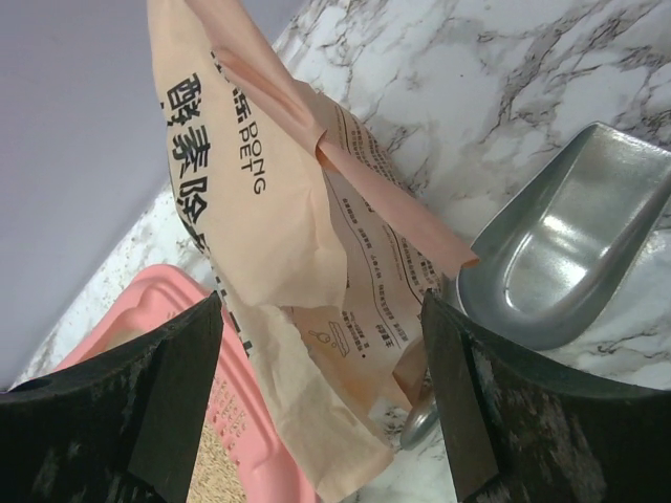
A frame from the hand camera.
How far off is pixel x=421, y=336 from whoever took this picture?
About 23.9 cm from the camera.

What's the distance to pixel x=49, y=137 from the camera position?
That's 41.1 cm.

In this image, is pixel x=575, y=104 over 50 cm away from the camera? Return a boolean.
False

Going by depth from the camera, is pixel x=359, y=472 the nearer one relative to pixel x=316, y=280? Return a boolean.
False

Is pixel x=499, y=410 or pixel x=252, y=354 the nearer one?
pixel x=499, y=410

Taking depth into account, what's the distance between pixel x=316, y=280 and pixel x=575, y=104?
It's about 22.2 cm.

